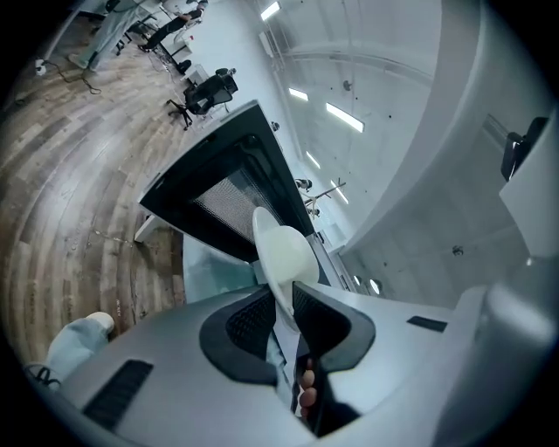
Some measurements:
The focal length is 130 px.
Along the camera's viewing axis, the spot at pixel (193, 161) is 16.0 cm out.
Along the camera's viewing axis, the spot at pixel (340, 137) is 332.8 cm out.
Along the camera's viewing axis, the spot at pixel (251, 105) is 13.4 cm out.
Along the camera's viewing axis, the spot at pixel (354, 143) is 304.7 cm out.
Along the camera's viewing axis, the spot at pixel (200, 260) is 29.2 cm out.
